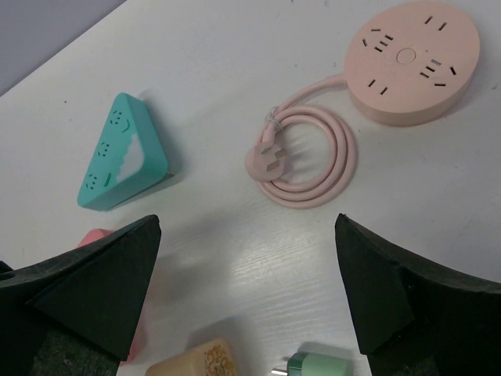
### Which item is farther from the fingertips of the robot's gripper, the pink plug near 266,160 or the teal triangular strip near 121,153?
teal triangular strip

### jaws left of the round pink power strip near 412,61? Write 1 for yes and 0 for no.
1

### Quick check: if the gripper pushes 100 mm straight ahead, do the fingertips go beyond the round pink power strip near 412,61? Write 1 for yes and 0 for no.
0

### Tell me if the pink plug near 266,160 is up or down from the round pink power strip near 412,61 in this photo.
down

